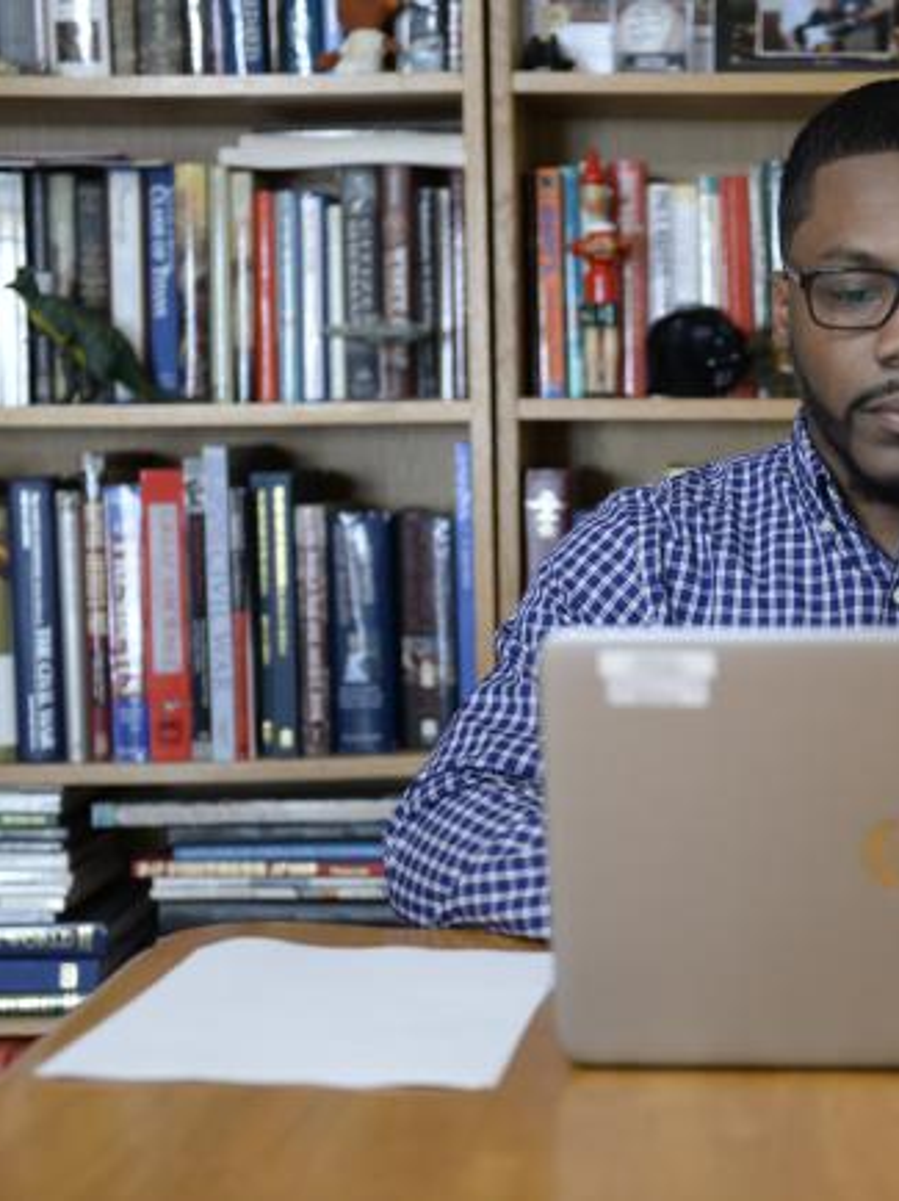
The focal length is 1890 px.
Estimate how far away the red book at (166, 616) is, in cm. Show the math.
Edges: (164, 467), (170, 761)
Actual size ≈ 34.1 cm
Apparent size = √((170 − 164)² + (761 − 467)²) = 294 px
Distance = focal length × actual size / apparent size = 1890 × 34.1 / 294 = 219.2 cm
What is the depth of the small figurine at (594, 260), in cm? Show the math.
Edges: (598, 155), (598, 396)
Actual size ≈ 28.0 cm
Apparent size = 396 − 155 = 241 px
Distance = focal length × actual size / apparent size = 1890 × 28.0 / 241 = 219.6 cm
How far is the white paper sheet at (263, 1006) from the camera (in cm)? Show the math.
Edges: (66, 1044), (511, 1060)
Actual size ≈ 22.8 cm
Apparent size = √((511 − 66)² + (1060 − 1044)²) = 445 px
Distance = focal length × actual size / apparent size = 1890 × 22.8 / 445 = 96.8 cm
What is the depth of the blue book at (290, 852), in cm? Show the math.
Edges: (171, 850), (384, 850)
Actual size ≈ 25.0 cm
Apparent size = 384 − 171 = 213 px
Distance = focal length × actual size / apparent size = 1890 × 25.0 / 213 = 221.8 cm
